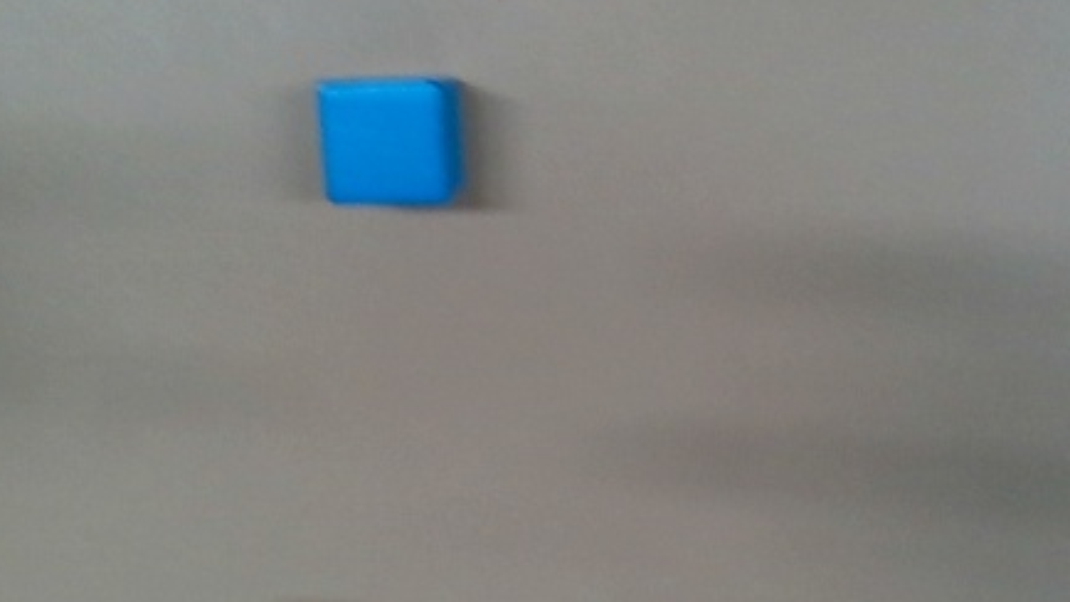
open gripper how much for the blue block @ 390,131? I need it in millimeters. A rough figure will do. 56 millimetres
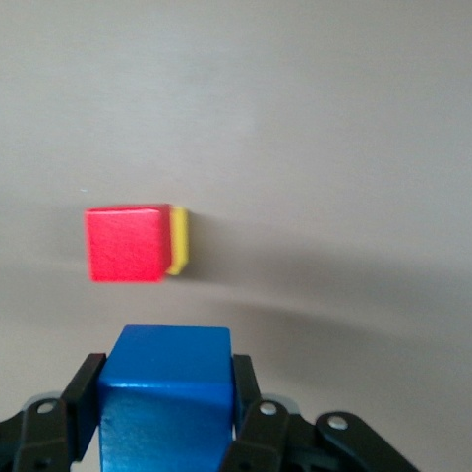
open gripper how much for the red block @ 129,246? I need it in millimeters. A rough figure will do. 53 millimetres
